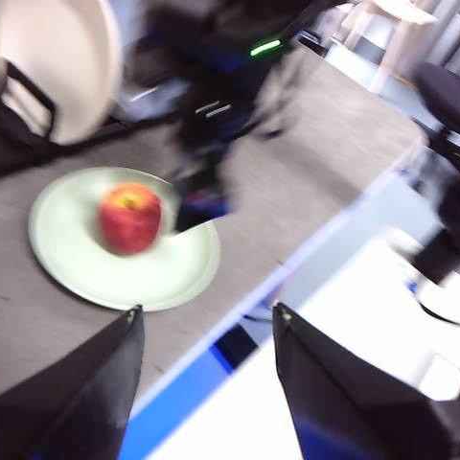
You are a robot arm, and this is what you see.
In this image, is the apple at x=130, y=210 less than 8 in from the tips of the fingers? no
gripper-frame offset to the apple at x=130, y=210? 8.0 cm left, 6.5 cm down, 31.0 cm forward
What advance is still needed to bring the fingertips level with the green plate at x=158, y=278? around 31.2 cm
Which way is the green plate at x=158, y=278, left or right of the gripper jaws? left
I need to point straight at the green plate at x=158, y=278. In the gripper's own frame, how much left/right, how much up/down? 5.5 cm left, 14.4 cm down
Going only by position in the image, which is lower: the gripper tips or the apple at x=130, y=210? the gripper tips
